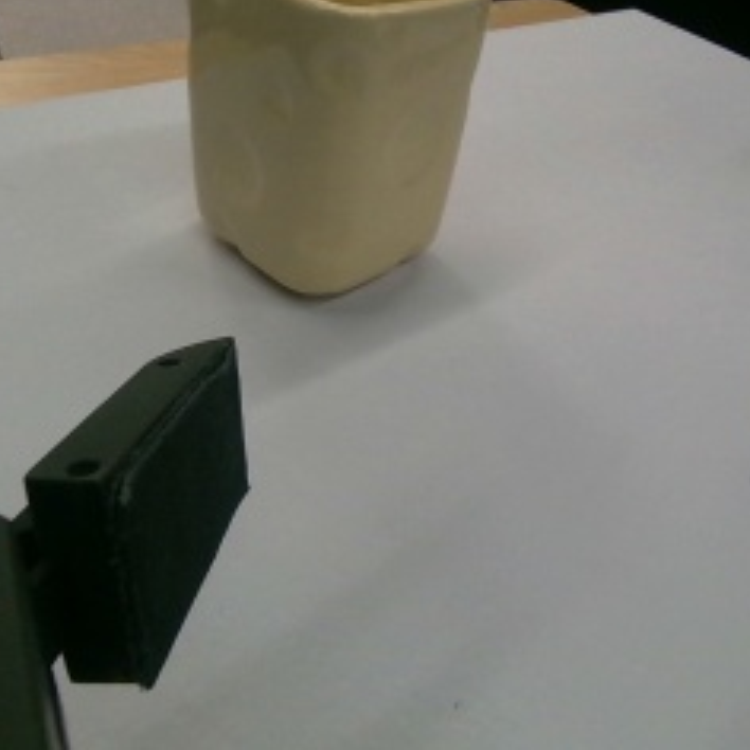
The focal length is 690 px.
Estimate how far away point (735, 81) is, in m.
0.565
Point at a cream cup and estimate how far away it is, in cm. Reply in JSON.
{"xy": [335, 131], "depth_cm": 21.7}
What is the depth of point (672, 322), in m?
0.309
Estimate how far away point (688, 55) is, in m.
0.594
